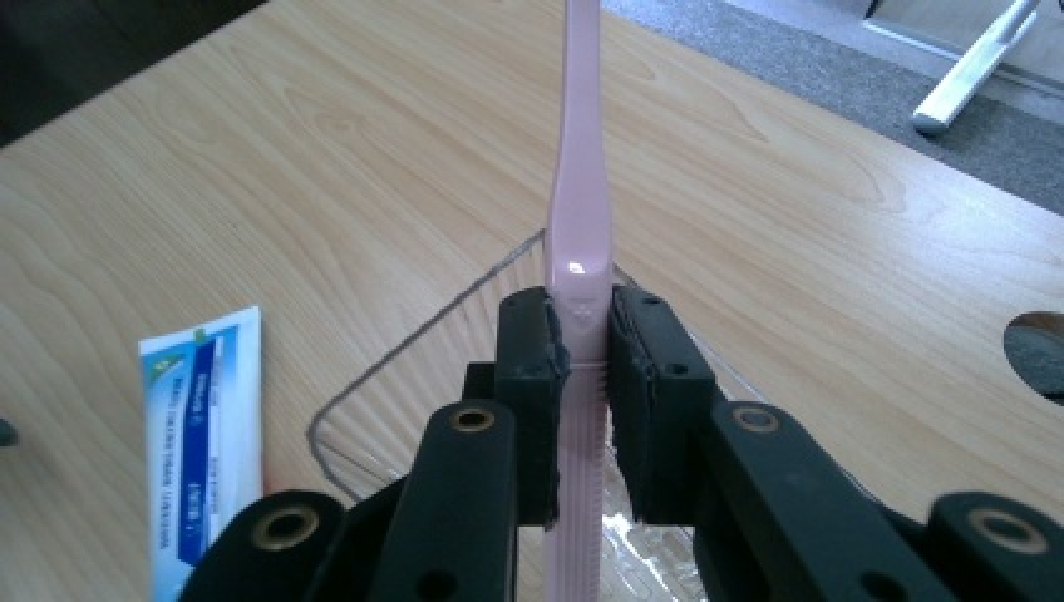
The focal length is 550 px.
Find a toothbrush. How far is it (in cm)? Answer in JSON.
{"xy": [578, 221], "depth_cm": 9.4}
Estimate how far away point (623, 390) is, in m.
0.09
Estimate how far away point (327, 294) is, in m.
0.28
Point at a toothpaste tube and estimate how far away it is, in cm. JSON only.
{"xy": [202, 369], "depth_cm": 24.9}
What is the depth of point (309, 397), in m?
0.26
